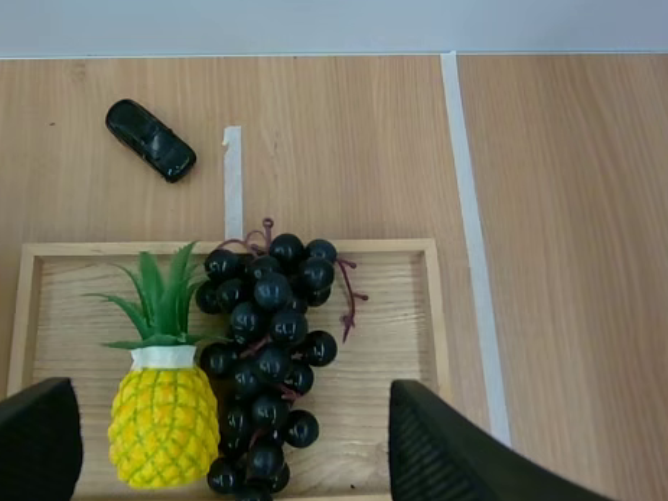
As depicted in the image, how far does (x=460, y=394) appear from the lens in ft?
1.209

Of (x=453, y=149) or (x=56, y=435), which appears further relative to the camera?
(x=453, y=149)

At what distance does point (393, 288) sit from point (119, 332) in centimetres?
17.9

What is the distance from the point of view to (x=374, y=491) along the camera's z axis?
0.340 metres

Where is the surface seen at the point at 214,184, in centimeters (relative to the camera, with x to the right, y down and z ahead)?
(-8.4, -4.7, 38.9)

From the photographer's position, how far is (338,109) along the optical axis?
0.414m

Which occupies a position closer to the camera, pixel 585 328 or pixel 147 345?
pixel 147 345

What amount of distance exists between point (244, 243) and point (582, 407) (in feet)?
0.799

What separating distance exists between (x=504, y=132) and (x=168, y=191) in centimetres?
24.8

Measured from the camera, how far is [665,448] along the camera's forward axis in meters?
0.373

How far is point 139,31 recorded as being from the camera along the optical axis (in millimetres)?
383

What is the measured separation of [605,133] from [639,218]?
2.70 inches

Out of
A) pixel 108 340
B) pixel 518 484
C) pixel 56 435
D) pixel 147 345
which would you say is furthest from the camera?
pixel 108 340

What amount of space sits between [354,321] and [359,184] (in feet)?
0.326

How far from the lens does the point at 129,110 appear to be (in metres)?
0.374

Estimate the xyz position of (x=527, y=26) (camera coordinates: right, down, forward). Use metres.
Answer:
(0.139, -0.162, 0.413)

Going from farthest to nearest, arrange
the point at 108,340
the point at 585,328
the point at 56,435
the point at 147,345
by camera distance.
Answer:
the point at 585,328
the point at 108,340
the point at 147,345
the point at 56,435

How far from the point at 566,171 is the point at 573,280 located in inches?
3.23

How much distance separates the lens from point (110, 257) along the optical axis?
0.350 metres

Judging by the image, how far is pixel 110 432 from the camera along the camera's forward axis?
0.953ft

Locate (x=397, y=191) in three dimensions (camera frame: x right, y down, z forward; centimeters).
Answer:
(4.4, -4.2, 40.2)

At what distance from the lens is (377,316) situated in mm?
368

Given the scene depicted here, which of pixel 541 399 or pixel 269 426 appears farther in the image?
pixel 541 399
